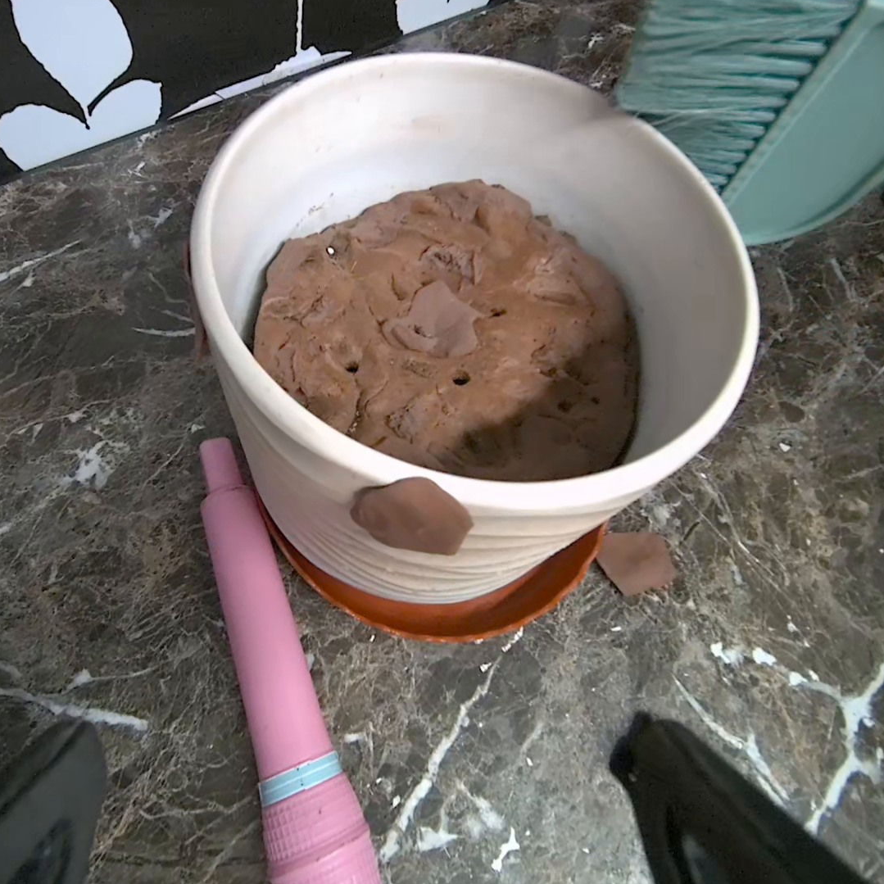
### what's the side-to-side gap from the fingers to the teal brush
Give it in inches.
Roughly 6.3 in to the right.

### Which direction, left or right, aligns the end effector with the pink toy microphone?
Left, I think.

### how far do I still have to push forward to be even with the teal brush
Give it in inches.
About 6.7 in.

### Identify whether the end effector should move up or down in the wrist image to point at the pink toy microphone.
Shift down.

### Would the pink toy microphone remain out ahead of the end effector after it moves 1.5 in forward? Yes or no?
yes

